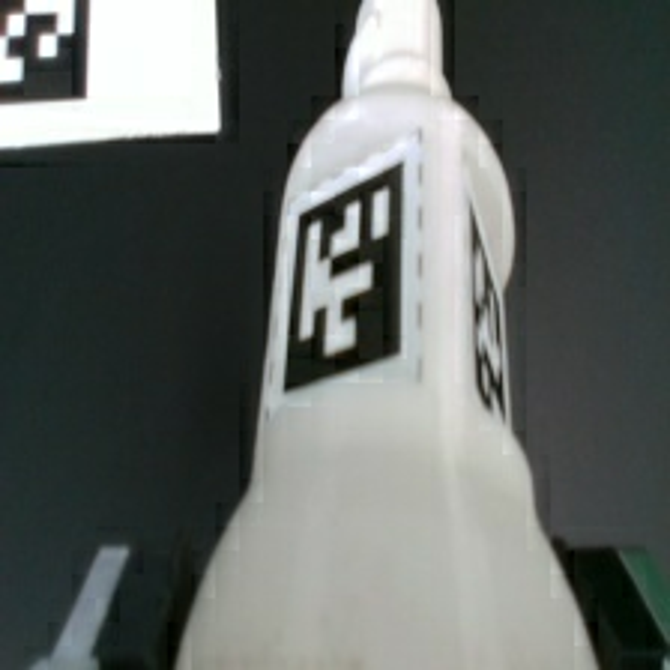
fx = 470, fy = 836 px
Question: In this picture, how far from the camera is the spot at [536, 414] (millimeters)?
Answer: 182

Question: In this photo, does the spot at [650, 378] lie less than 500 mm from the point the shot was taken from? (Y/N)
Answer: Y

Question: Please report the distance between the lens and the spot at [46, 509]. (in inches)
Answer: 6.1

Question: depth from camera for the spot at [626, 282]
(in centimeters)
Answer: 19.9

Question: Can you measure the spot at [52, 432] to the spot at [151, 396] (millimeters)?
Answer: 32

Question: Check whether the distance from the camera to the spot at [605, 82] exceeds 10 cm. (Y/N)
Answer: Y

